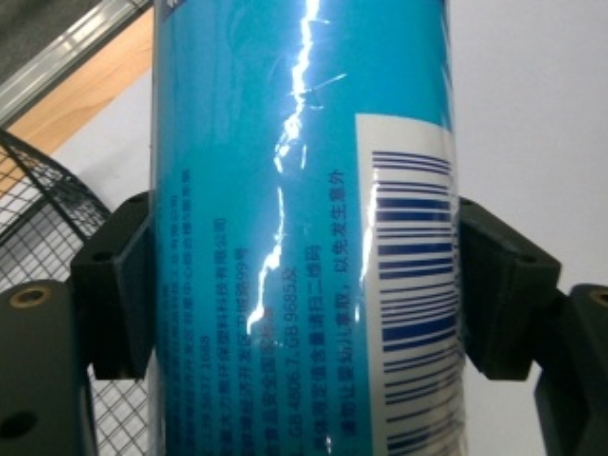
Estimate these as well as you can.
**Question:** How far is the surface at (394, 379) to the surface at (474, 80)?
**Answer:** 330 millimetres

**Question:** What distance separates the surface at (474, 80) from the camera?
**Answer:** 340 millimetres

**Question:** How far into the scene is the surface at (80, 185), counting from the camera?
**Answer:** 301 millimetres

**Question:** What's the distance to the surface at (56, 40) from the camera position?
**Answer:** 1137 millimetres

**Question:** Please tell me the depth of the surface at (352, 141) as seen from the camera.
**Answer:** 69 millimetres

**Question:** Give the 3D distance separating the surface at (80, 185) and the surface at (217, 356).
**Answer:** 287 millimetres

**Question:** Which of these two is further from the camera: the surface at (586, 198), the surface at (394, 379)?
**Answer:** the surface at (586, 198)

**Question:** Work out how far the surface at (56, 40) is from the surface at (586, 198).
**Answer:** 1344 millimetres

